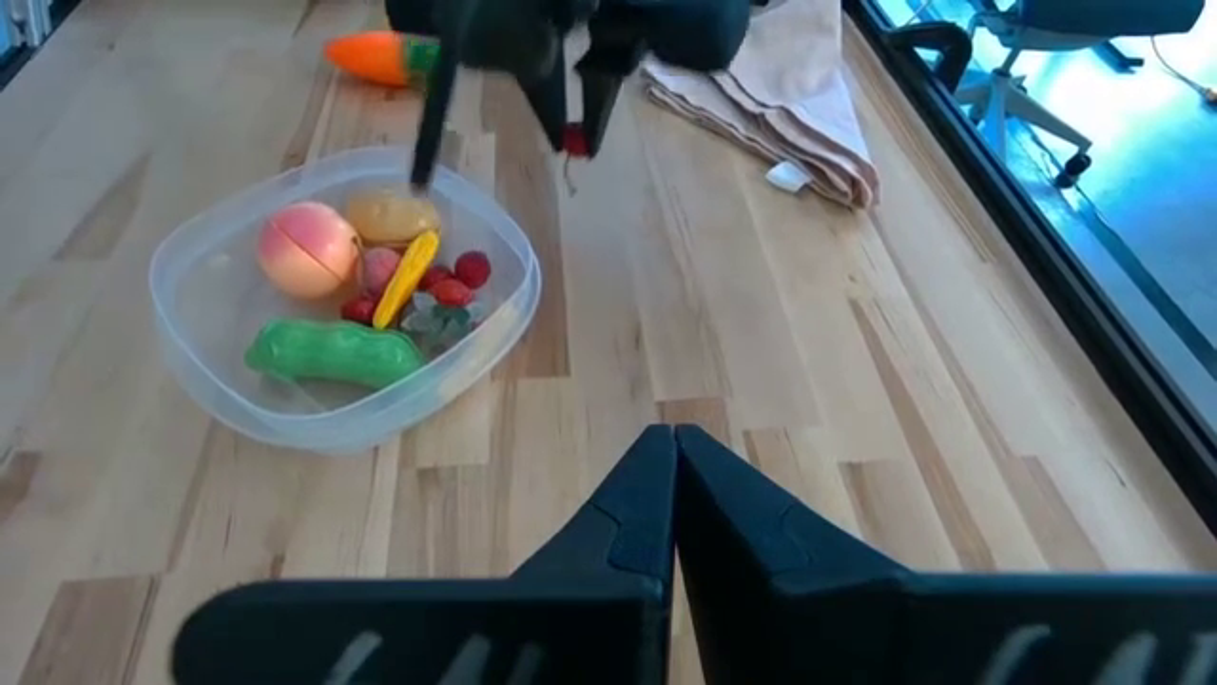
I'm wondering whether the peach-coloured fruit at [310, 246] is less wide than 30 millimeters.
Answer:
no
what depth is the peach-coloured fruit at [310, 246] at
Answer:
315 millimeters
